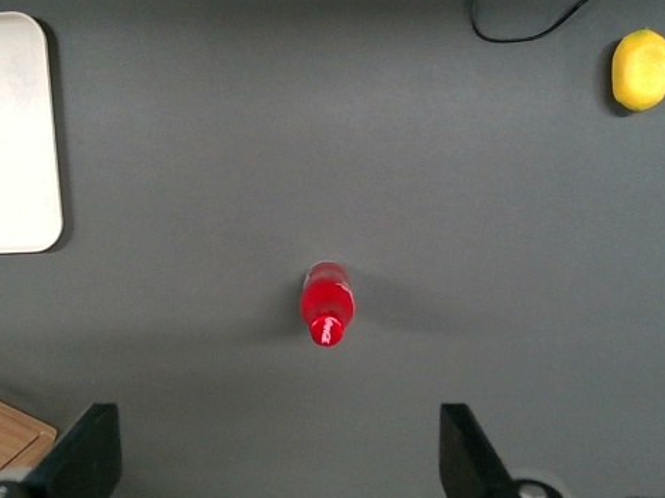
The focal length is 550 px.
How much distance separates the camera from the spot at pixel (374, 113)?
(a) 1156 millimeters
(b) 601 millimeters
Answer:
b
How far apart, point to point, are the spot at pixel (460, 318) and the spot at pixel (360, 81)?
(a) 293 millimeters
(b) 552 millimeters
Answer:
a
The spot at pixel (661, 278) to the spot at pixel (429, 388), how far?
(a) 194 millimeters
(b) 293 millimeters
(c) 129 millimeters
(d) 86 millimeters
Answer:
b
